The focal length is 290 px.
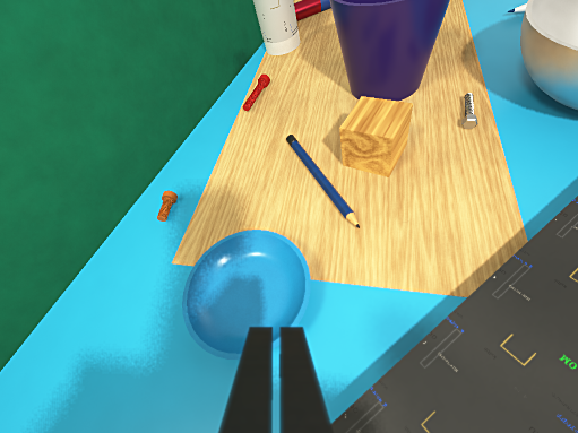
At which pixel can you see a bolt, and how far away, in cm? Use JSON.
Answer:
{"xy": [167, 205], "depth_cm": 24.3}

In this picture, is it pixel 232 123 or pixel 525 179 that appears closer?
pixel 525 179

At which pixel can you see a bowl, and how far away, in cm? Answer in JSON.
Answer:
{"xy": [244, 291], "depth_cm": 18.8}

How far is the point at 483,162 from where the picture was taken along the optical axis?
0.212 meters

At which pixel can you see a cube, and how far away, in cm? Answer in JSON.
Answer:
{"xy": [376, 135], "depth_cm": 19.6}

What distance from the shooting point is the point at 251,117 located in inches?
11.91

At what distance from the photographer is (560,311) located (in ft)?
0.464

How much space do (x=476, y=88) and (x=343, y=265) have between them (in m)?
0.200

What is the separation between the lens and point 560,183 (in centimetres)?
19.1

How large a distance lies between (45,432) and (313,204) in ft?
0.721

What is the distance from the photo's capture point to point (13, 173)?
0.433m

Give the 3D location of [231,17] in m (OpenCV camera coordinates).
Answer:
(-0.162, -0.549, 0.798)

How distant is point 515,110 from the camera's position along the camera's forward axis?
0.767 ft

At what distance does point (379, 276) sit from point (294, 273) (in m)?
0.052

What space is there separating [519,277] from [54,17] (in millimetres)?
659

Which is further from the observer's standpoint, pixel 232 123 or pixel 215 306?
pixel 232 123

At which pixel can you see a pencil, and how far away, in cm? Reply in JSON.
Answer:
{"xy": [322, 181], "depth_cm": 22.3}

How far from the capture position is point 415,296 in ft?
0.556

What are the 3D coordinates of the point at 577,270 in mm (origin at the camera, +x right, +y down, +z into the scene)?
(142, 27, 150)

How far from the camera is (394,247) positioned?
7.43 inches

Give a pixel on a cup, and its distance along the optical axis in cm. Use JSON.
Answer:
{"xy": [396, 27], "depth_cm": 20.8}
